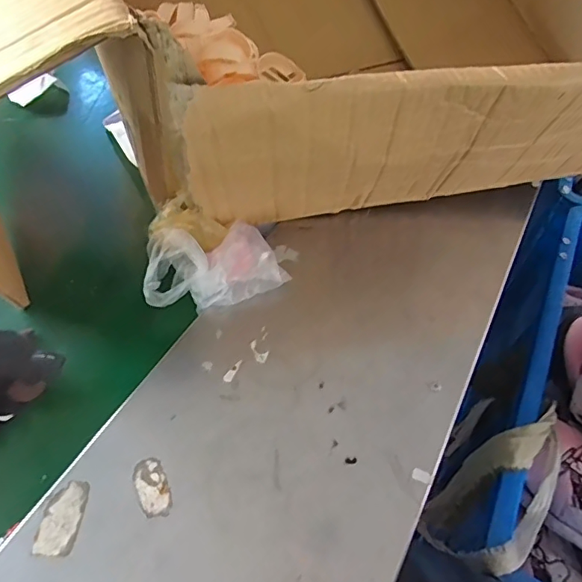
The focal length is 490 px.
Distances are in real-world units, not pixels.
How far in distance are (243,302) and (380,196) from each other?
0.185 meters

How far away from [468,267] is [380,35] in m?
0.368

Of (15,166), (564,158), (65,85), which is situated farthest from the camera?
(65,85)

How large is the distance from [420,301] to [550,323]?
13.58 inches

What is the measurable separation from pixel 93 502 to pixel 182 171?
259mm

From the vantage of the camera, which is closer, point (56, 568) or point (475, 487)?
point (56, 568)

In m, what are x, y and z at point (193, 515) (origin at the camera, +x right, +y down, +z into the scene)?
(-0.069, 0.158, 0.347)

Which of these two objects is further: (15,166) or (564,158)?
(15,166)

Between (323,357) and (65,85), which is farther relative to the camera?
(65,85)

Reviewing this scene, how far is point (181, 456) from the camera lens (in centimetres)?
37.3

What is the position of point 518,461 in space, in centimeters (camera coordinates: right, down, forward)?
(26.6, 19.9, 57.3)

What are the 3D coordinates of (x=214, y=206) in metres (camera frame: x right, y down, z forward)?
(-0.072, -0.080, 0.462)

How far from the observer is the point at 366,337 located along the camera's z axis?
1.494 ft

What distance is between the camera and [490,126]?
0.416m

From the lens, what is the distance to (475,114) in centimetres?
40.0

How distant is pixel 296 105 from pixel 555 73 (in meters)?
0.202

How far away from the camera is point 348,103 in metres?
0.360

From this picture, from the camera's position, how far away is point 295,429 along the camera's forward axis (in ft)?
1.283

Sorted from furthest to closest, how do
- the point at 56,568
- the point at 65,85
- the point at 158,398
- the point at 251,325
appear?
the point at 65,85 → the point at 251,325 → the point at 158,398 → the point at 56,568

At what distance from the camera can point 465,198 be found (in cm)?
56.0

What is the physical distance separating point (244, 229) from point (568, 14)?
513 mm

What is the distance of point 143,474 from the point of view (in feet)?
1.192

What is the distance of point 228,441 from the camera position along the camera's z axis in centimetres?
38.0
